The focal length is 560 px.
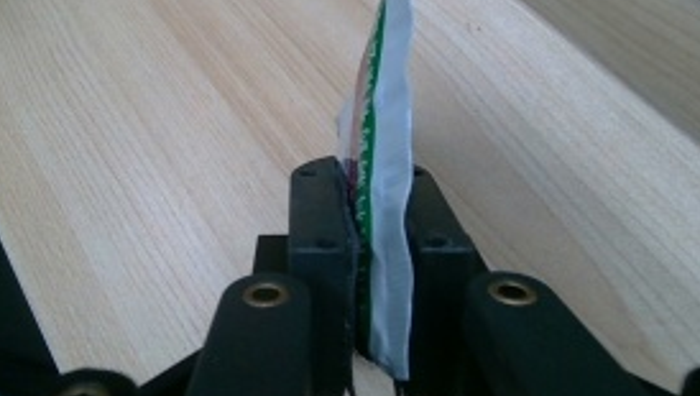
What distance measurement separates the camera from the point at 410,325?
80mm

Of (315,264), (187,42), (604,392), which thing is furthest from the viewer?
(187,42)

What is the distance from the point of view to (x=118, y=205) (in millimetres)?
164

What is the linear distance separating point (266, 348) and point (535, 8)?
13.9cm

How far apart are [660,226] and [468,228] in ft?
0.146

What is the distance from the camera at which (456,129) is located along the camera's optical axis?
0.508ft

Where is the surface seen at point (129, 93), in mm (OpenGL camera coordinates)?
(-73, 34, -176)

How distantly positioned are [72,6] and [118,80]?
4.2 centimetres

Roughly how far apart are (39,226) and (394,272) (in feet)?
0.436

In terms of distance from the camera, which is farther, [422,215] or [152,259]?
[152,259]

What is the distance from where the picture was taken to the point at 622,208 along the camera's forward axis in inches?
5.57

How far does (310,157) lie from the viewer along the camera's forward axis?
15.9 cm

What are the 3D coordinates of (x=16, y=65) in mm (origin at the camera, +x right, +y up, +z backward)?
(-120, 48, -188)

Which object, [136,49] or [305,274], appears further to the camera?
[136,49]

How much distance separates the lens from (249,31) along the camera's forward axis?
6.94 inches

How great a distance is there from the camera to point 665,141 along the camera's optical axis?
14.5cm

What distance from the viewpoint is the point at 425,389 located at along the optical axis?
83mm

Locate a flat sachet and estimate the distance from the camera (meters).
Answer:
(384, 129), 0.085 meters
